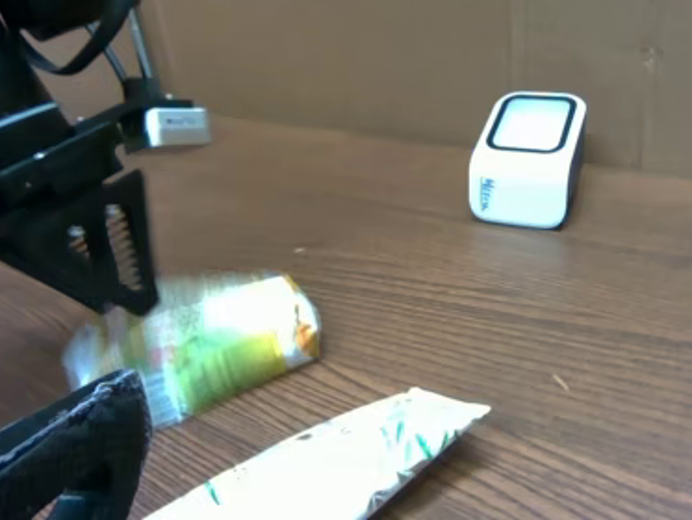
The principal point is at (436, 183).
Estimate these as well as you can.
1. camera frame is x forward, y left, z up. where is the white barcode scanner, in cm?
(52.2, -7.8, 2.0)
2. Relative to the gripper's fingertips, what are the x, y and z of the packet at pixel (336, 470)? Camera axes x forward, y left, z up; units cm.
(17.5, 4.5, -9.5)
